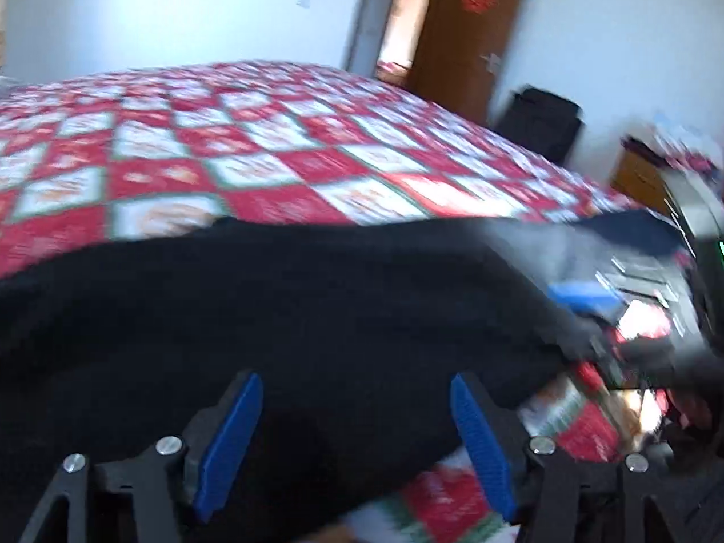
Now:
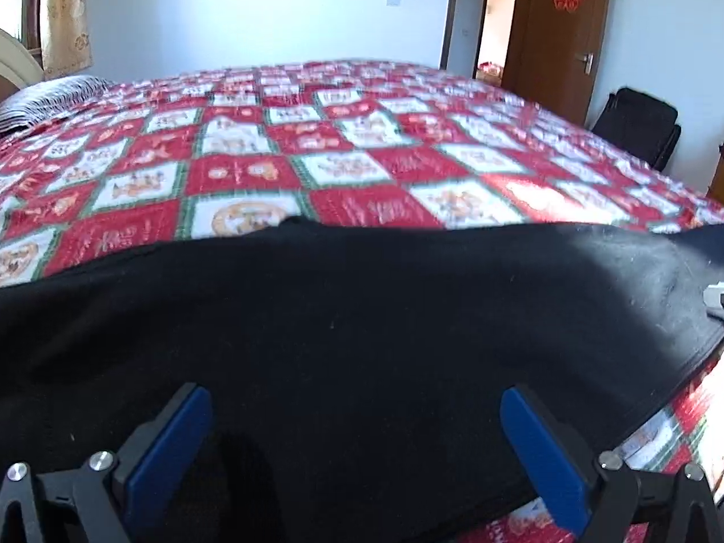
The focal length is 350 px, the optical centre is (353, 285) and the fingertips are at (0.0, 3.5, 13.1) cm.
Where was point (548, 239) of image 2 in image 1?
[456, 230]
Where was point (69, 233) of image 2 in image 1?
out of view
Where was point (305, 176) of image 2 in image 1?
[218, 179]
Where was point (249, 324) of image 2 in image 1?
[192, 315]
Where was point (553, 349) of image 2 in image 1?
[463, 325]
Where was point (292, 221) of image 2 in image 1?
[229, 219]
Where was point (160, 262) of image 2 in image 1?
[97, 264]
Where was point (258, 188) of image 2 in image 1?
[175, 191]
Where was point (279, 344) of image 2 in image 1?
[222, 332]
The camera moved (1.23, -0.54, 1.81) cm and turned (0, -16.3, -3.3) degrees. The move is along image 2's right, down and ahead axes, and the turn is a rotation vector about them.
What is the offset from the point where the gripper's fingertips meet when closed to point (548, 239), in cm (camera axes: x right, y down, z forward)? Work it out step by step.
Same point in image 1: (456, 230)
Lens distortion: too large to triangulate
Depth ~ 21.0 cm
Right of the camera ~ 13.2 cm
Down from the camera ~ -3.1 cm
Offset = (right, down, depth) - fingertips = (13.2, -3.1, 21.0) - (0.0, 3.5, 13.1) = (13.2, -6.6, 7.9) cm
If I closed now, would that point be between the fingertips? no
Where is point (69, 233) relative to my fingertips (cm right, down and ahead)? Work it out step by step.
Same point in image 1: out of view, so can't triangulate
Depth ~ 19.4 cm
Right of the camera ~ -21.1 cm
Down from the camera ~ -3.9 cm
Offset = (right, down, depth) - fingertips = (-21.1, -3.9, 19.4) - (0.0, 3.5, 13.1) = (-21.1, -7.4, 6.3) cm
If I closed now, would that point be between the fingertips? no
